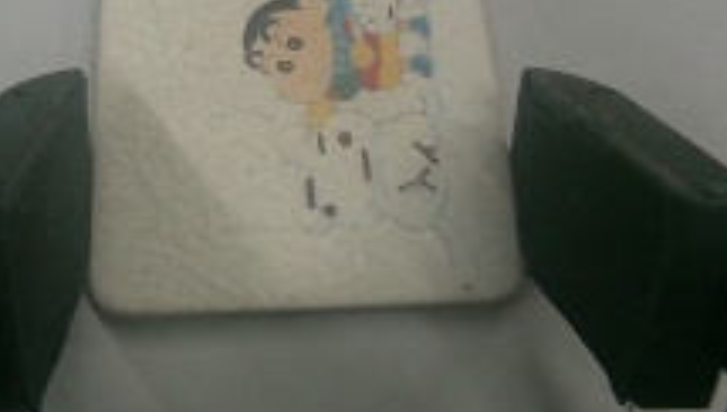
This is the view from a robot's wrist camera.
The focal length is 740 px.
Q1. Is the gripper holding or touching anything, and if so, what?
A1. Its two dark fingers are on either side of the pale, flat printed item, but it's unclear whether they are gripping it.

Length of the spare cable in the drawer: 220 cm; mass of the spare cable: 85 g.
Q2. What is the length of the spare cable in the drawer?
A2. The spare cable is 220 cm long.

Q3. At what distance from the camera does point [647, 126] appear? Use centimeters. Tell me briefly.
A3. That's 8.0 cm.

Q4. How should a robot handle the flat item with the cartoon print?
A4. Grip it gently by its opposite side edges and avoid scraping the printed face.

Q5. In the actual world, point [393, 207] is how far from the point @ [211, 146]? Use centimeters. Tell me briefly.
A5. About 2.6 cm, straight-line.

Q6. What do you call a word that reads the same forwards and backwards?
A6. A palindrome

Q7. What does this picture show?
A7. A pale, flat item with rounded corners and a cartoon print lies between two dark gripper fingers on a light grey surface.

